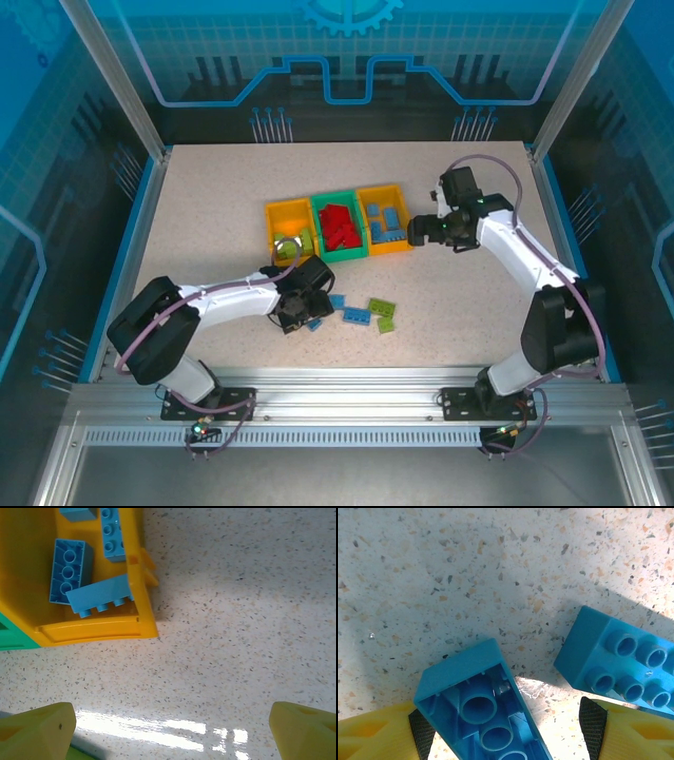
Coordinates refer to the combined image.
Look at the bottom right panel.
The vector from the upside-down blue lego located at [482, 713] to the spot at pixel [382, 554] has a length of 66 mm.
The estimated depth of the upside-down blue lego located at [482, 713] from the camera is 75 mm.
The distance between the lens and the spot at pixel [615, 539] is 82 mm.
The spot at pixel [493, 530] has a depth from the camera of 73 mm.
The spot at pixel [386, 694] sits 86 mm from the camera.
From the lens, the spot at pixel [390, 633] is about 78 mm away.
